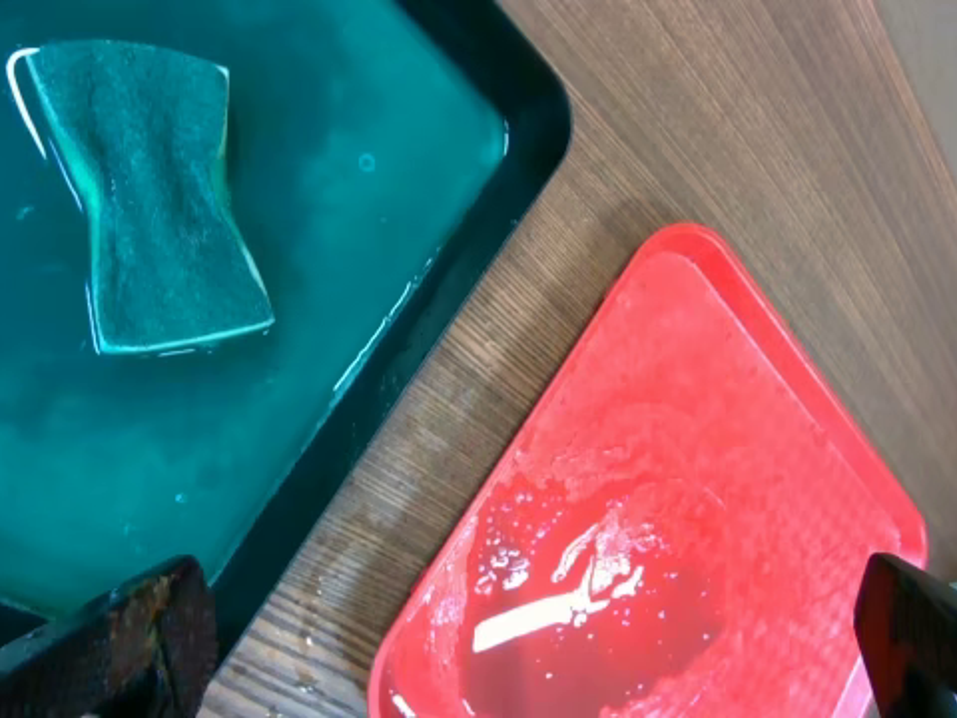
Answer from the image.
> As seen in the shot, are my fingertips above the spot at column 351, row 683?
yes
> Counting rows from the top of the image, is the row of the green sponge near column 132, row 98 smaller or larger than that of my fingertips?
smaller
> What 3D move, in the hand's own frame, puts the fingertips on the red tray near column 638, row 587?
right 0.058 m, down 0.201 m, forward 0.199 m
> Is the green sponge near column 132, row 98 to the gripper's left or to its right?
left
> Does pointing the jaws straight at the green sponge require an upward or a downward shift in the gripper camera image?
up
